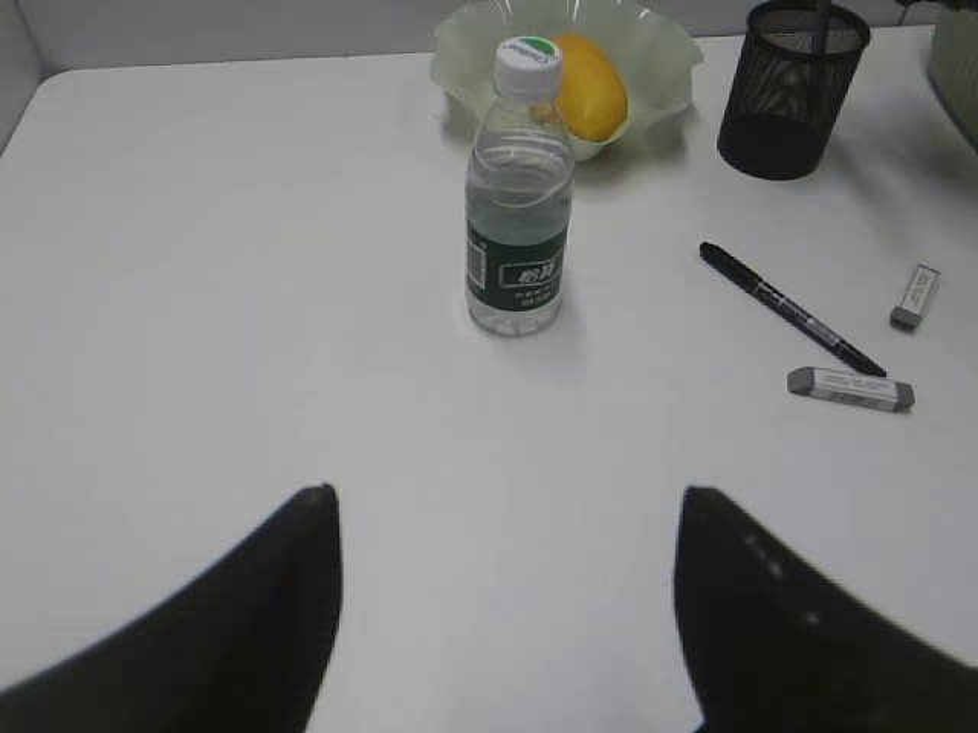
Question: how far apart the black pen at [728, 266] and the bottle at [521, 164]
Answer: 19.0 cm.

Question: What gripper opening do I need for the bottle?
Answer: 5.5 cm.

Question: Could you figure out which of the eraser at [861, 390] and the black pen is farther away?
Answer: The black pen.

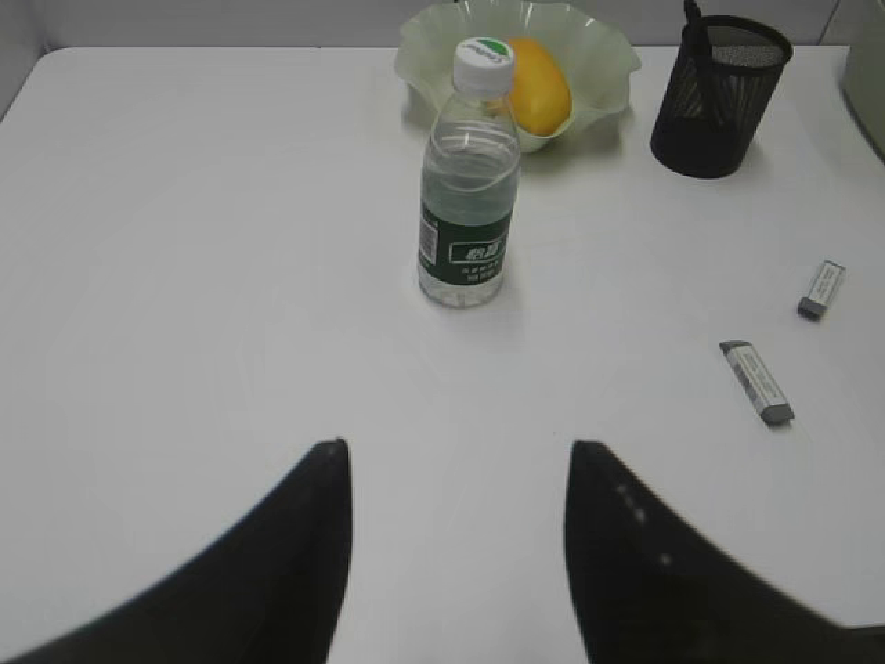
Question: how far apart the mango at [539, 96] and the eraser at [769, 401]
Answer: 29.2 cm.

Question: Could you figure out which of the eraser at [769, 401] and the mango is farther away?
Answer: The mango.

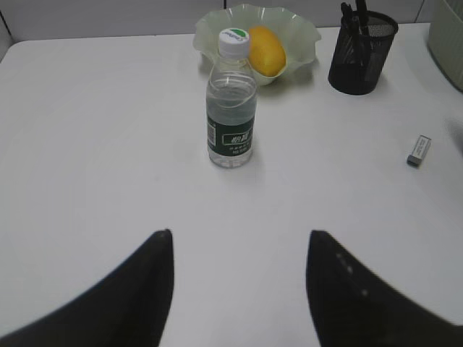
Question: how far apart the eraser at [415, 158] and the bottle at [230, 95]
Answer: 26.3 cm.

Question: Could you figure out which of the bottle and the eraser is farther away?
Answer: The eraser.

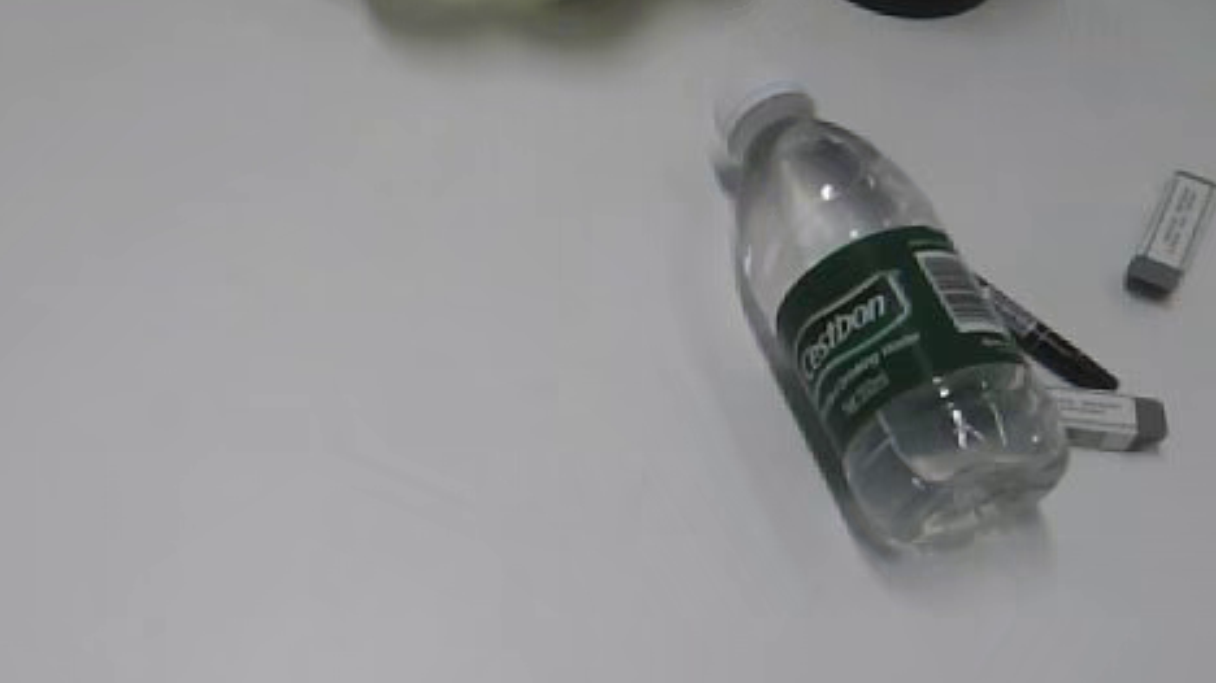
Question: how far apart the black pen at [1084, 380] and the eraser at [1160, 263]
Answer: 5.5 cm.

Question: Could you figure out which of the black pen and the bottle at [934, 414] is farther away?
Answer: The black pen.

